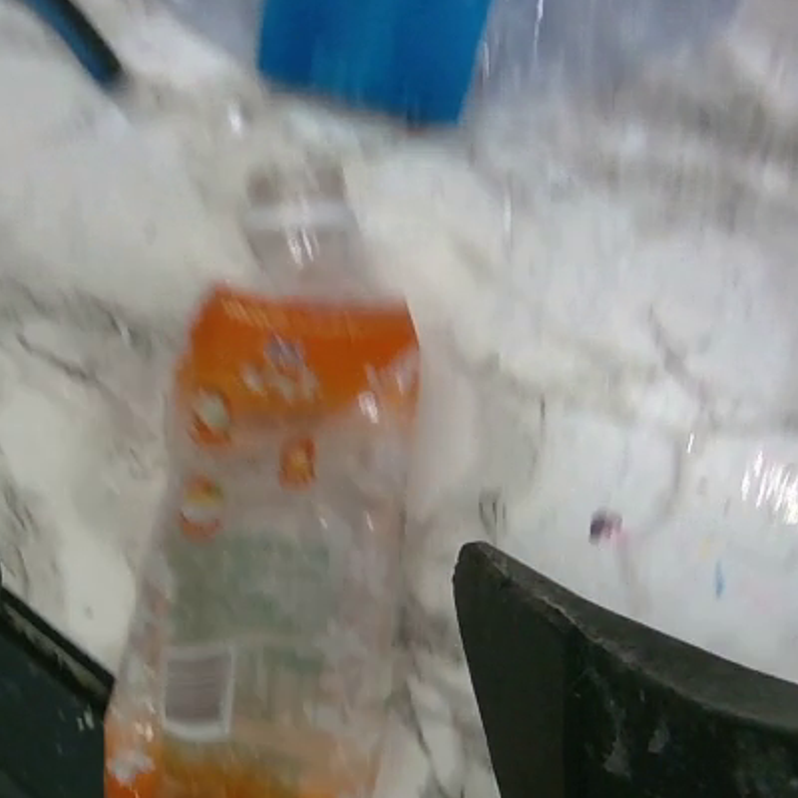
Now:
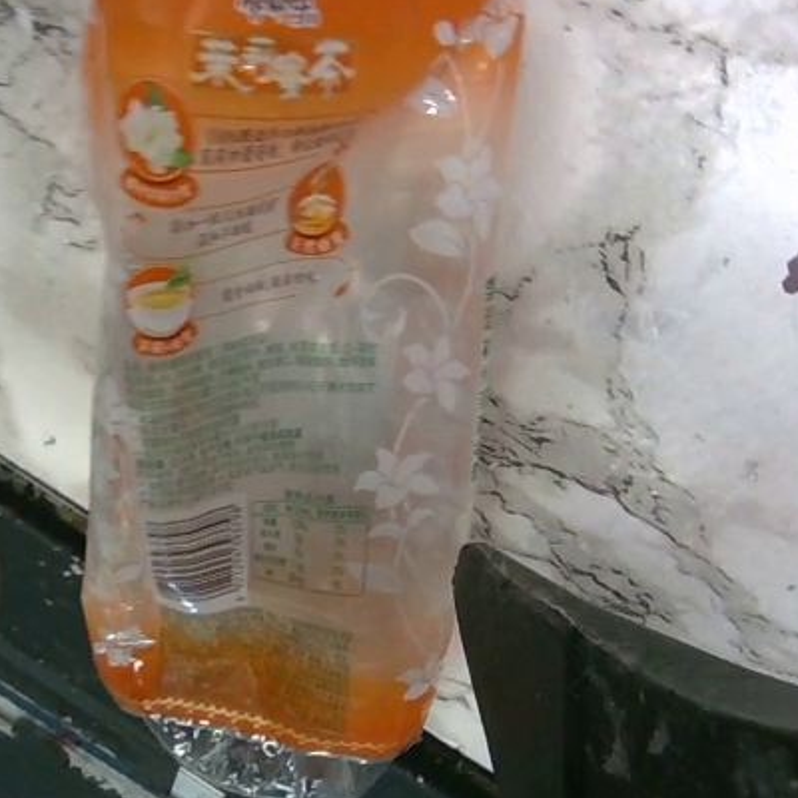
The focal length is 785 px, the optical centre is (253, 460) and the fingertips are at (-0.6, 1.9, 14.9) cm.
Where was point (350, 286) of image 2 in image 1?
[315, 508]
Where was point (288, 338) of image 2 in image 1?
[275, 536]
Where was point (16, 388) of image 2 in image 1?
[70, 571]
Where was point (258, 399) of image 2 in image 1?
[252, 575]
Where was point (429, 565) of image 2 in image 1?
[361, 711]
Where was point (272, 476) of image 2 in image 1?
[256, 632]
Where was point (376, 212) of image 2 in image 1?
[332, 466]
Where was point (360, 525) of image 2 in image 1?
[313, 675]
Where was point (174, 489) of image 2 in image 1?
[191, 635]
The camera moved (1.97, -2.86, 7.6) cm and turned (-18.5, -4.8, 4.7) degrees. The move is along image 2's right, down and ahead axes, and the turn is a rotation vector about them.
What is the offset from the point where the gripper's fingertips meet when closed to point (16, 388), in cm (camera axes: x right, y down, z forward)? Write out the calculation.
In image 1: (70, 571)
Lens distortion: small
Without the rotation = (70, 571) rotated by (18.5, 4.8, -4.7) degrees = (137, 327)
Parallax in x = 137 - 16 = 121 px
Pixels from centre = 137 - 253 = -116 px
Depth = (focal length * move right - pixels from centre * move ahead) / parallax = (785 * 1.97 - (-116) * 7.6) / 121 = (1546.45 - (-881.6)) / 121 = 2428.05 / 121 = 20.1 cm
Right of the camera = (x - centre x) * depth / focal length = (16 - 253) * 20.1 / 785 = -6.1 cm
Down from the camera = (y - centre y) * depth / focal length = (388 - 460) * 20.1 / 785 = -1.8 cm
Offset = (right, down, depth) - fingertips = (-6.1, -1.8, 20.1) - (-0.6, 1.9, 14.9) = (-5.5, -3.7, 5.2) cm
If I closed now, would that point be between the fingertips? no
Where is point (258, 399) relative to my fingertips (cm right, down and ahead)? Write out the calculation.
In image 1: (252, 575)
Lens distortion: small
Without the rotation = (252, 575) rotated by (18.5, 4.8, -4.7) degrees = (318, 316)
Parallax in y = 316 - 399 = -83 px
Pixels from centre = 316 - 460 = -144 px
Depth = (focal length * move down - pixels from centre * move ahead) / parallax = (785 * (-2.86) - (-144) * 7.6) / (-83) = (-2245.1 - (-1094.4)) / (-83) = -1150.7 / (-83) = 13.9 cm
Right of the camera = (x - centre x) * depth / focal length = (258 - 253) * 13.9 / 785 = 0.1 cm
Down from the camera = (y - centre y) * depth / focal length = (399 - 460) * 13.9 / 785 = -1.1 cm
Offset = (right, down, depth) - fingertips = (0.1, -1.1, 13.9) - (-0.6, 1.9, 14.9) = (0.7, -3.0, -1.0) cm
If I closed now, would that point be between the fingertips? no
